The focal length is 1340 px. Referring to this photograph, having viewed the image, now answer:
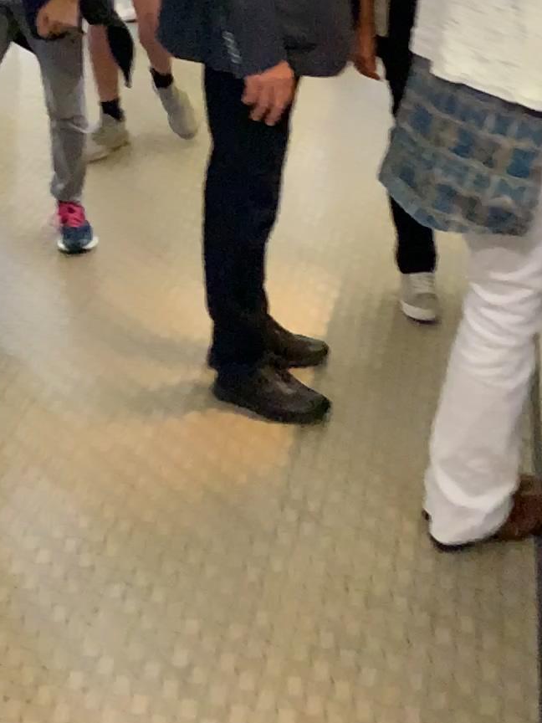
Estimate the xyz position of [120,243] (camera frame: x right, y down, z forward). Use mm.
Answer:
(-436, -341, 3902)

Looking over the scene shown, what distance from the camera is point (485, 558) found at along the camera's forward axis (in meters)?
2.58

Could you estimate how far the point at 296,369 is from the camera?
321 cm

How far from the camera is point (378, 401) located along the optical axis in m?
3.13

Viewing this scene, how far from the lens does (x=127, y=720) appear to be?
7.22 feet

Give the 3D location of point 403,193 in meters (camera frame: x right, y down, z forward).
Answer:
(0.23, -0.29, 2.31)

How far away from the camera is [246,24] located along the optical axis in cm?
250

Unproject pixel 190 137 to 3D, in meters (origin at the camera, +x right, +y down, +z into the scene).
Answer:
(-0.28, -0.78, 4.62)

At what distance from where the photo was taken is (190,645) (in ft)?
7.75

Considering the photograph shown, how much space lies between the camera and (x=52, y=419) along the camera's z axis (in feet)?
9.97

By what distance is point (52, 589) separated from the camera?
2497mm

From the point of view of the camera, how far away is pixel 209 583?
2515 millimetres
